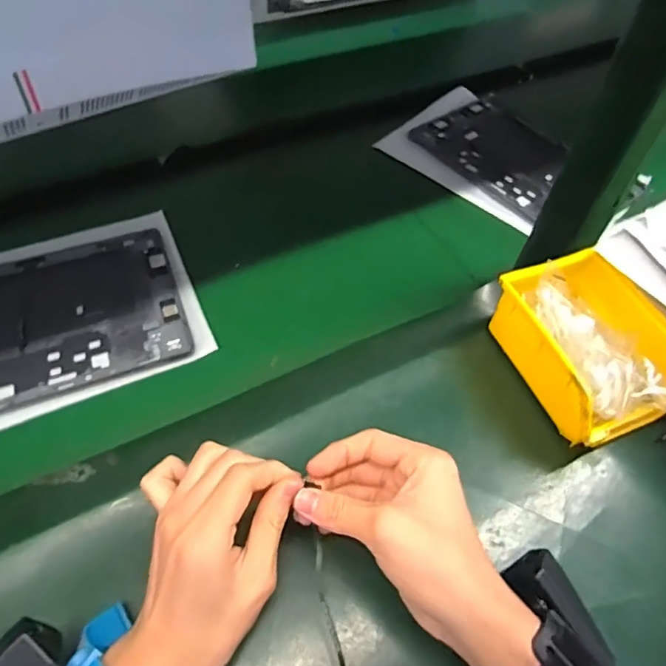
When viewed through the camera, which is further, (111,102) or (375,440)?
(111,102)

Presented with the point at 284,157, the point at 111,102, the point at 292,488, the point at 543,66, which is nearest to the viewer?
the point at 292,488

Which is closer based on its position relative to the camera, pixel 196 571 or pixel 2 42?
pixel 196 571

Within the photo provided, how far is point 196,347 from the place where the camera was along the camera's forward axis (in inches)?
18.32

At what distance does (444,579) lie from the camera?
29.3cm

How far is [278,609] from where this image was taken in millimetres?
363

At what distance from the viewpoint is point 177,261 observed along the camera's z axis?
1.693 ft

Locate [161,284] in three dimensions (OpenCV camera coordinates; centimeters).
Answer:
(-17.1, -5.0, 50.9)

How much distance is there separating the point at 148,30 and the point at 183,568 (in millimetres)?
521

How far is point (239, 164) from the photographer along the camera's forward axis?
2.276ft

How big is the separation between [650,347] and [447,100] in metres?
0.448

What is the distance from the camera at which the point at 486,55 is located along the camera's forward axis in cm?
91.3

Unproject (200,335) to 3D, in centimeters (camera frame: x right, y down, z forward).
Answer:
(-12.1, 0.1, 46.9)

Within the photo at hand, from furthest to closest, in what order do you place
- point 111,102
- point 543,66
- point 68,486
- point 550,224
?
1. point 543,66
2. point 111,102
3. point 550,224
4. point 68,486

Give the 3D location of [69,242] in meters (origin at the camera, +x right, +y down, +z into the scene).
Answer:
(-0.281, -0.099, 0.540)

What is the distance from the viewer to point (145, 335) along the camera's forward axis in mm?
469

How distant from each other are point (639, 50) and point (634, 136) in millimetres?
54

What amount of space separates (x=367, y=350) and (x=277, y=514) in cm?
18.7

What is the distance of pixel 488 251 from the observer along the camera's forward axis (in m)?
0.546

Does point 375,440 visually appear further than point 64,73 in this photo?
No

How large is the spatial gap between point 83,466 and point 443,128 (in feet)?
1.915

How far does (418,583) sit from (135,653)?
0.160 meters

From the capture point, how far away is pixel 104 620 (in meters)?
0.335
